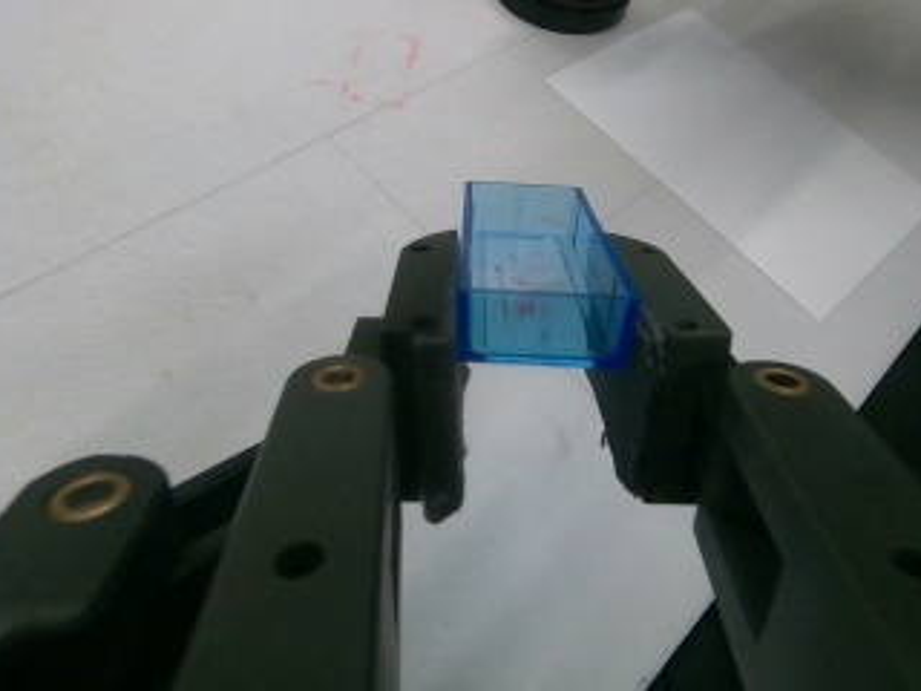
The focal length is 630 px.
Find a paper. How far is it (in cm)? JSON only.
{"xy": [804, 194], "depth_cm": 25.6}
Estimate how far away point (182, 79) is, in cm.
23.1
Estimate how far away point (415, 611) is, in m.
0.157
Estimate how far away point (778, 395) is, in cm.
7.5
